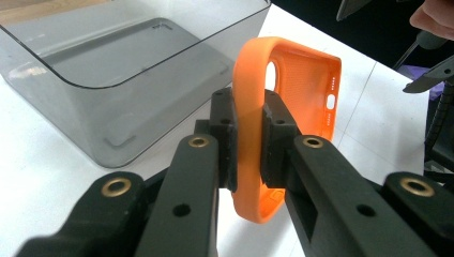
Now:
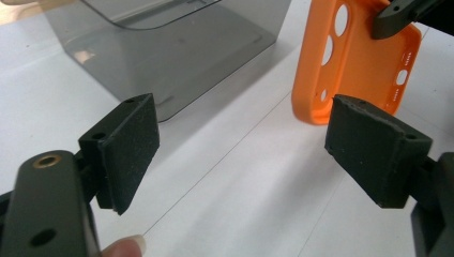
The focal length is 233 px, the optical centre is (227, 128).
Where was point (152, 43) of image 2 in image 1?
[111, 98]
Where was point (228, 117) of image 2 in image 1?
hidden
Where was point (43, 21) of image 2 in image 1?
out of view
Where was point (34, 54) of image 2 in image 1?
out of view
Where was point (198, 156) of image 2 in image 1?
hidden
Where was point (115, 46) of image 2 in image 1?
[66, 99]
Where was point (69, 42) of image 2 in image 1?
[11, 75]
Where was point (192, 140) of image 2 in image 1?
hidden
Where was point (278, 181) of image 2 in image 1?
[245, 227]
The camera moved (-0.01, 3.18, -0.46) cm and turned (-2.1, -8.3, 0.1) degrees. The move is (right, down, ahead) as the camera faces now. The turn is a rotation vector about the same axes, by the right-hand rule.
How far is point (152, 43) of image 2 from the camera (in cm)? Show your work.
In image 1: (111, 98)
Lens distortion: small
Without the rotation = (111, 98) rotated by (2.1, 8.3, -0.1) degrees = (150, 91)
Disparity in y = 91 − 43 = 48 px
Pixels from centre = 91 − 128 = -37 px
Depth = (focal length × move down − pixels from centre × move ahead) / disparity = (233 × 3.18 − (-37) × (-0.46)) / 48 = (740.94 − 17.02) / 48 = 723.92 / 48 = 15.1 cm
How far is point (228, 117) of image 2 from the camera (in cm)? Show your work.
In image 1: hidden, so can't triangulate
Depth by eye ≈ 23.5 cm
